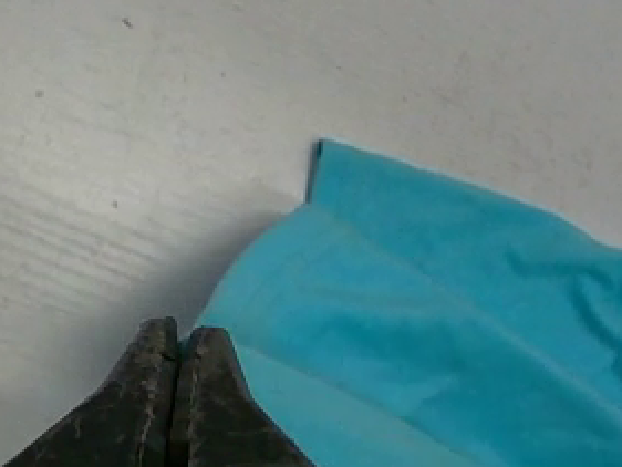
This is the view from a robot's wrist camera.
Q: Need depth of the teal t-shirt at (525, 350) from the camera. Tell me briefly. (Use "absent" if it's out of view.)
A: Along the camera's viewing axis, the teal t-shirt at (525, 350) is 34.2 centimeters out.
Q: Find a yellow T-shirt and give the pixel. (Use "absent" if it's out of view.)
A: absent
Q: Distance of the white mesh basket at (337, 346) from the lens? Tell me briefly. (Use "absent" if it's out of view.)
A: absent
